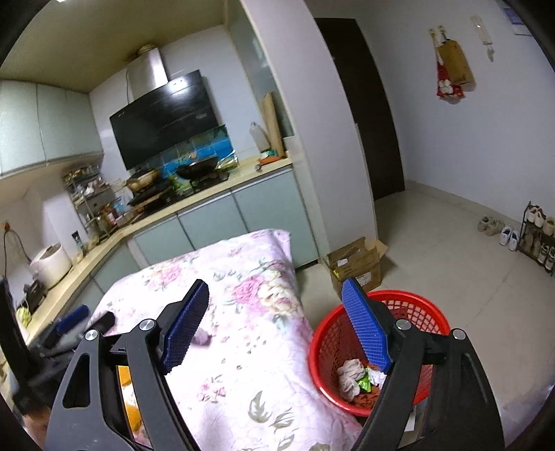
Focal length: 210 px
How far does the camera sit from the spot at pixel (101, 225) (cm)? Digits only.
117.3
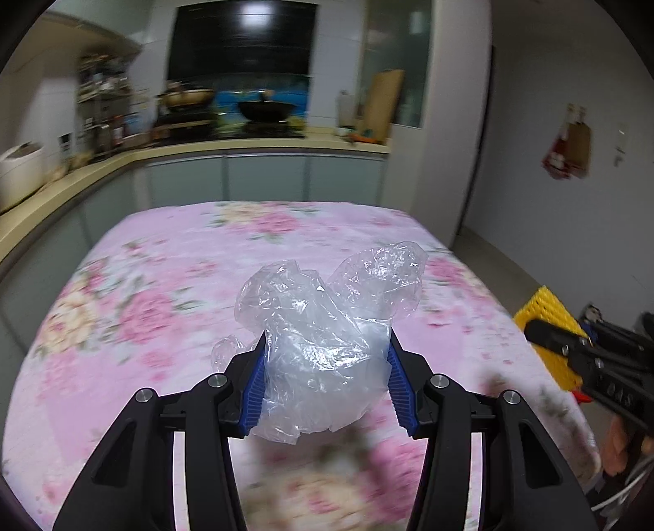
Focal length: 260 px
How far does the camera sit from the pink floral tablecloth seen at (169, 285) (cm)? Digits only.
27.5
